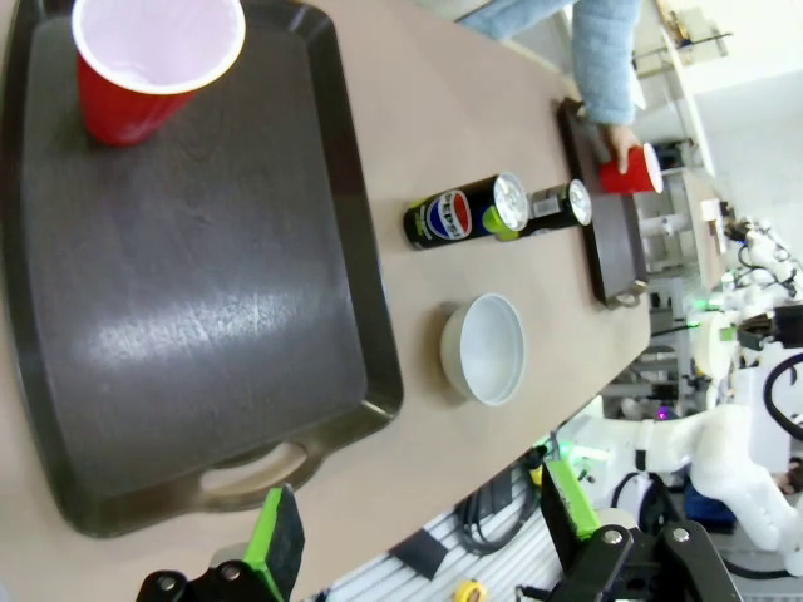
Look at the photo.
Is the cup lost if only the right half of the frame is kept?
yes
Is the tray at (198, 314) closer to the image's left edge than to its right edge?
yes
